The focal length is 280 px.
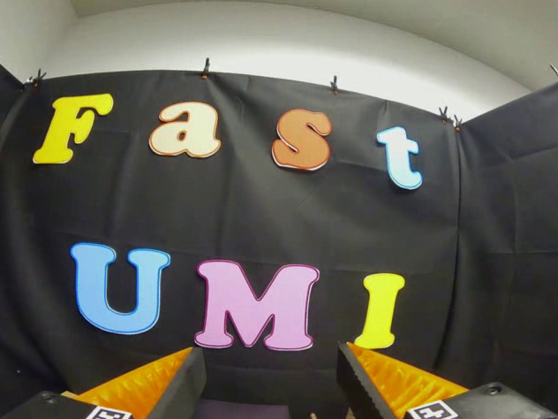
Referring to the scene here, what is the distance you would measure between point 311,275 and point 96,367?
2.532 feet

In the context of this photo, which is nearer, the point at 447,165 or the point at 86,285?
the point at 86,285

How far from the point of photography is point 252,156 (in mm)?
845

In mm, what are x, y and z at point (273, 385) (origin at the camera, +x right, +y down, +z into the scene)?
(-14, 602, 692)

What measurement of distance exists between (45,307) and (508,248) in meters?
1.609

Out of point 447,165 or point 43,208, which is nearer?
point 43,208

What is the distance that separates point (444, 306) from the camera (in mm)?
849

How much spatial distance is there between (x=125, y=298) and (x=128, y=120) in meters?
0.639

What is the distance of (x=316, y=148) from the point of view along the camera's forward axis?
0.885 metres

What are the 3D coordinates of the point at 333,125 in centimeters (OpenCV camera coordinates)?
(18.4, -32.4, 91.5)

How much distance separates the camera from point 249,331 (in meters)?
0.727

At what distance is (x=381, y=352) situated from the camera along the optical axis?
772 millimetres

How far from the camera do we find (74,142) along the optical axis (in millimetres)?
745

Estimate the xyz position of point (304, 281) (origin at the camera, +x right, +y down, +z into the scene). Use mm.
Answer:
(72, 234, 785)

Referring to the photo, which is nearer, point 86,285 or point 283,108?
point 86,285

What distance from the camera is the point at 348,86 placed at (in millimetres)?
1109

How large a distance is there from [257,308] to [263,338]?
0.346 ft

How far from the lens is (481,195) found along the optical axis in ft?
2.991

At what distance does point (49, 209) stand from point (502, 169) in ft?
5.399

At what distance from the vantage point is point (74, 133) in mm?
749

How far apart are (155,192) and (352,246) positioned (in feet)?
2.010
